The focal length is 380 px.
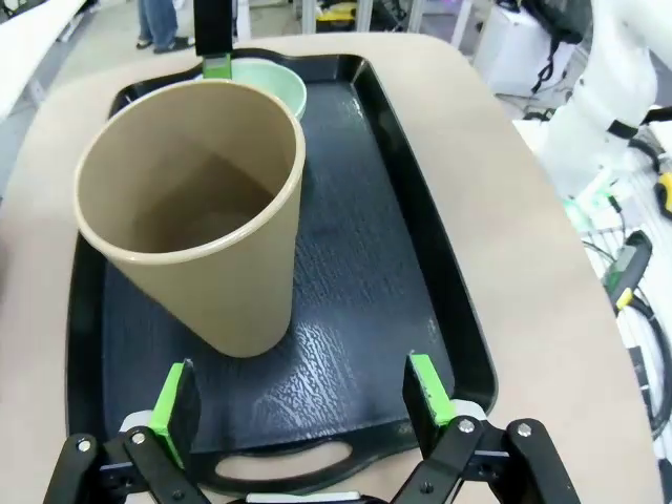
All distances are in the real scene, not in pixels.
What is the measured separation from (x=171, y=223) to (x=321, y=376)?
0.456 ft

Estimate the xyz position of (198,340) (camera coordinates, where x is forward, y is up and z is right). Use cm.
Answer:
(25.9, -5.8, -9.3)

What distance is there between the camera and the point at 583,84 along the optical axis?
1.324ft

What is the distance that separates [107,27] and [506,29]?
2.77 metres

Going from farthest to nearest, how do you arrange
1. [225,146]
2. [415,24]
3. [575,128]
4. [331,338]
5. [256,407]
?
[415,24] > [575,128] > [331,338] > [256,407] > [225,146]

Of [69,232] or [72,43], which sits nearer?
[69,232]

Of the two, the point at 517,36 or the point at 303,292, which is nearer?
the point at 303,292

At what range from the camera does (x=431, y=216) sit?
11.45 inches

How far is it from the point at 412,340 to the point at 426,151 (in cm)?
19.8

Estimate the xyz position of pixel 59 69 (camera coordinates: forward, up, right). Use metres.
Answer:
(1.945, 1.331, -1.877)

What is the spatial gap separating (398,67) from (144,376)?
0.44 m

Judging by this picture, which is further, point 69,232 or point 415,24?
point 415,24

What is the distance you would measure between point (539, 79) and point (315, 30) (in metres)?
1.26

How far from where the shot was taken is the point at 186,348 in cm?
25.6

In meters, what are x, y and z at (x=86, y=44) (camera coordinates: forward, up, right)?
(2.091, 1.598, -1.788)

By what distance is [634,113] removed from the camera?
14.32 inches

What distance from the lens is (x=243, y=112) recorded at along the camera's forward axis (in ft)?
0.51

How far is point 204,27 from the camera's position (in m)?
0.24

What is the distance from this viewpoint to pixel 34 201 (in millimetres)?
318

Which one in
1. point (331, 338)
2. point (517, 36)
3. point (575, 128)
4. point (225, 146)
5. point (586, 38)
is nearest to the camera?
point (225, 146)

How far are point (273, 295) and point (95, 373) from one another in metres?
0.17

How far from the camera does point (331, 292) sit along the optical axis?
0.28 metres

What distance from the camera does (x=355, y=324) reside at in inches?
10.63
